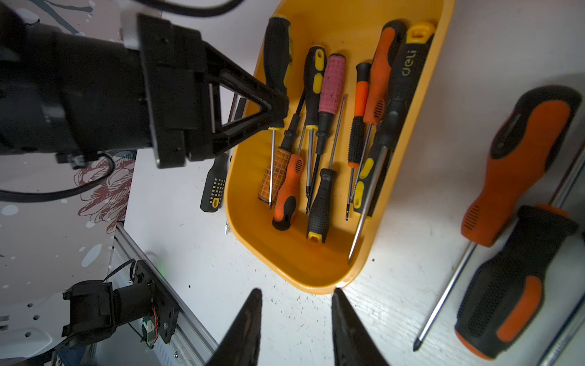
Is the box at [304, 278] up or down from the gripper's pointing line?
The gripper should go down.
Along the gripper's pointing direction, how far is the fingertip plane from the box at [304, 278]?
Looks like 5.9 centimeters.
